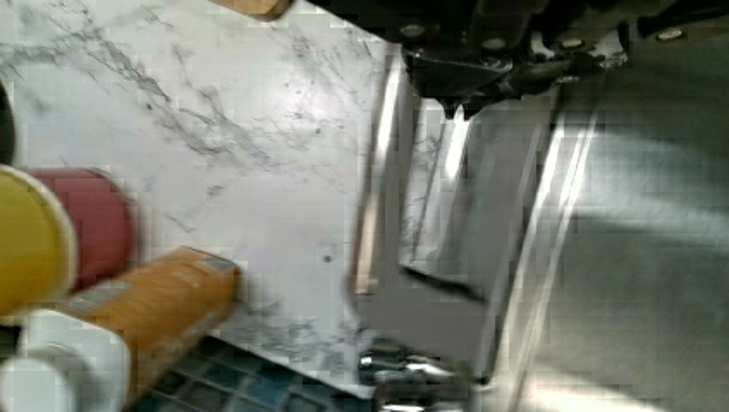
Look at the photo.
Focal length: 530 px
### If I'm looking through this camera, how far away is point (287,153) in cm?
41.6 cm

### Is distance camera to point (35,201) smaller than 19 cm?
no

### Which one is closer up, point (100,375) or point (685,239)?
point (685,239)

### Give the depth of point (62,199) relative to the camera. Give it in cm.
36.3 cm

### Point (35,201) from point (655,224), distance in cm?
35.4 cm

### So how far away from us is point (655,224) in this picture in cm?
21.5 cm

